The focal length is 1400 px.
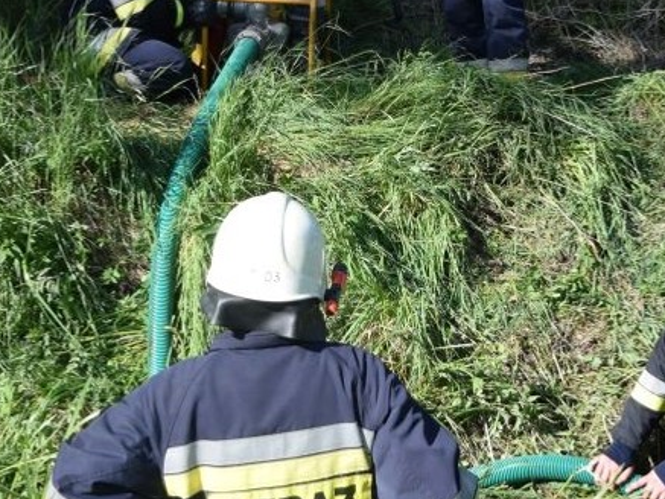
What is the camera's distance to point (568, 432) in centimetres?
497

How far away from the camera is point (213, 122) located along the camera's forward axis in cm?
556

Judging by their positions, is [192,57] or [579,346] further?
[192,57]

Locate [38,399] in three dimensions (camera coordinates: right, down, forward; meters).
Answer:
(-0.96, 0.49, 4.63)

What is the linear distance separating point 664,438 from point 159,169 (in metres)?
2.21

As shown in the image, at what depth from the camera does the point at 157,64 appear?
19.7ft

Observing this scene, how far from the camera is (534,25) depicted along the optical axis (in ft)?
24.9

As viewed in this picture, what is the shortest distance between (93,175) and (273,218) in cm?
265

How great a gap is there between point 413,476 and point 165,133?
10.6ft

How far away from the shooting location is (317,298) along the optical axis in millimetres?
3008

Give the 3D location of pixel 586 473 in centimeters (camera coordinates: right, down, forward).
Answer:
(81, 71, 446)

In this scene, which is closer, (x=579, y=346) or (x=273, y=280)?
(x=273, y=280)

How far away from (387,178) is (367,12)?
7.44 feet

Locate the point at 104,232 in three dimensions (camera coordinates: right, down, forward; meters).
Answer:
(-0.87, -0.07, 5.38)

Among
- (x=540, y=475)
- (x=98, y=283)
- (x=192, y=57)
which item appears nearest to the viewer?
(x=540, y=475)

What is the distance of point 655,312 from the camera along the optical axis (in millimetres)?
5463

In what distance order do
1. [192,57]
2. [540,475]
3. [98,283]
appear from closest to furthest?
1. [540,475]
2. [98,283]
3. [192,57]

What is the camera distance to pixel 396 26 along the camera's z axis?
7.35 meters

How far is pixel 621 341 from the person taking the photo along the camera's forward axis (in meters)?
5.32

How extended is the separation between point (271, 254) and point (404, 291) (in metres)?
2.25

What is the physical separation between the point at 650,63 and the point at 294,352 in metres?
4.86

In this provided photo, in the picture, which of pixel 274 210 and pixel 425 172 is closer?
pixel 274 210

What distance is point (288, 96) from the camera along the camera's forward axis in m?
5.80
